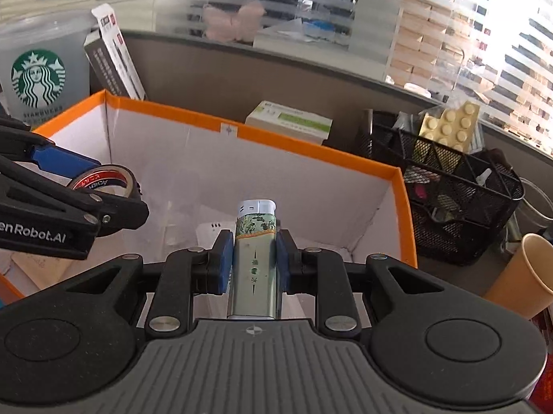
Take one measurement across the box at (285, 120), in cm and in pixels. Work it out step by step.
Real span ≈ 9.2 cm
Edge pixels: (252, 111), (328, 132)
Span in pixels = sqrt((328 - 252)^2 + (132 - 111)^2) = 79 px
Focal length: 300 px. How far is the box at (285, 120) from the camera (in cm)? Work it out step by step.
Depth = focal length * real span / span in pixels = 300 * 9.2 / 79 = 34.9 cm
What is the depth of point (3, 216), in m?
0.08
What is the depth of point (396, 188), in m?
0.21
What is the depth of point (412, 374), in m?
0.04
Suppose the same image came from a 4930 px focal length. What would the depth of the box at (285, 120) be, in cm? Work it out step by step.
Depth = focal length * real span / span in pixels = 4930 * 9.2 / 79 = 574.1 cm
